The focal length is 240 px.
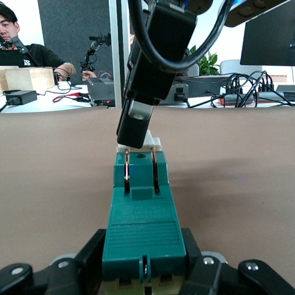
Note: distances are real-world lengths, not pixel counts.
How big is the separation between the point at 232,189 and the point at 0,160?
281 mm

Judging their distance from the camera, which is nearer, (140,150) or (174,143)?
(140,150)

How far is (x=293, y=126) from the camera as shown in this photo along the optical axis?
434 millimetres

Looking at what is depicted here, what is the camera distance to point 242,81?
0.721 metres

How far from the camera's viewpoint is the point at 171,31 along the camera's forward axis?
0.479 ft

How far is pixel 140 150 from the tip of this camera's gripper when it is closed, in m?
0.072

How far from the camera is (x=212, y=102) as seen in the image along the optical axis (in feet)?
2.183

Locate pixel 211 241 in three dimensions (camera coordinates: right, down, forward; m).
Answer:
(0.045, 0.065, 0.163)

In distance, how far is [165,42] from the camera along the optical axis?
0.487 ft

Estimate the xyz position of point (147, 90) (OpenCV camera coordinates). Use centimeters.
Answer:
(0.0, -4.0, 16.8)

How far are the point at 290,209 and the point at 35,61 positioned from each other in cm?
166.1

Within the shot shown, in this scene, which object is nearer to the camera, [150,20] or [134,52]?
[150,20]

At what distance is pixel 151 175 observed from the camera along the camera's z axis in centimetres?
17.2

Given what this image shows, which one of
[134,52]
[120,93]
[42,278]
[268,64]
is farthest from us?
[268,64]

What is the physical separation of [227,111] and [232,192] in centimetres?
37.0

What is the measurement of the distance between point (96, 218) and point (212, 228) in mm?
91

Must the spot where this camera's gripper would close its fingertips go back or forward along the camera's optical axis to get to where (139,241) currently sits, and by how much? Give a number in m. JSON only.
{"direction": "back", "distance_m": 0.041}

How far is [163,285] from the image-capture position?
0.386 feet

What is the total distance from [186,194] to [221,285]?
0.119 metres

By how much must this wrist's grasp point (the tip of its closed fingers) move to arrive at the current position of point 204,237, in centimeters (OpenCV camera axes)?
(4.3, 0.0, 0.2)

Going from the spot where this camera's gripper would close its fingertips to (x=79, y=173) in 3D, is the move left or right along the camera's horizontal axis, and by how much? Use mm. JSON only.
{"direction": "left", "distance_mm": 73}

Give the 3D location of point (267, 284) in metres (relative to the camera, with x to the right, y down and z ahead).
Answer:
(0.048, 0.055, 0.092)

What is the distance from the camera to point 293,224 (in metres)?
0.175

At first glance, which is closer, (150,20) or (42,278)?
(42,278)

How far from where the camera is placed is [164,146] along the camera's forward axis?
0.345 metres

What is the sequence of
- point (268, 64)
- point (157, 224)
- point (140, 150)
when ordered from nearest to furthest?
point (157, 224) → point (140, 150) → point (268, 64)

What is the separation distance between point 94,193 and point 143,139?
7.7cm
